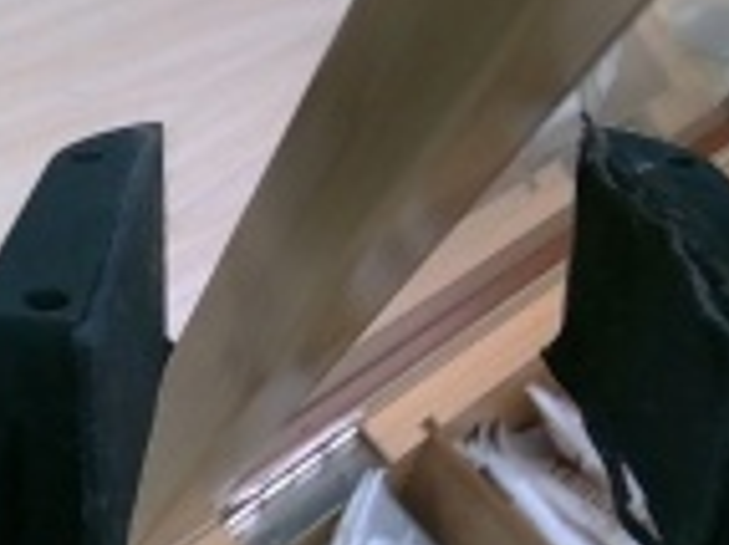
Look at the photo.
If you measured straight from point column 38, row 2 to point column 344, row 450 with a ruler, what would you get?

Looks like 10.3 inches.

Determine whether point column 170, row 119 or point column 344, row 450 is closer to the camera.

Pretty sure it's point column 344, row 450.

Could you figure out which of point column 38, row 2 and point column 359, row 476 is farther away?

Looks like point column 38, row 2.

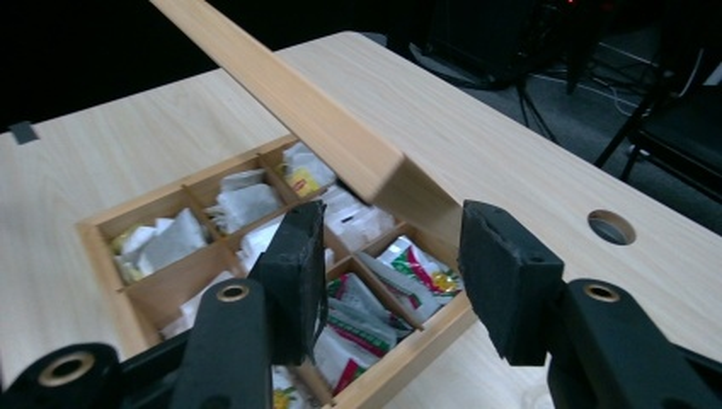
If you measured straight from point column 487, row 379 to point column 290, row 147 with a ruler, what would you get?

Looks like 10.3 inches.

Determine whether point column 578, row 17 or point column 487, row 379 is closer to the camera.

Pretty sure it's point column 487, row 379.

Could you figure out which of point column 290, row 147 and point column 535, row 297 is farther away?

Looks like point column 290, row 147.

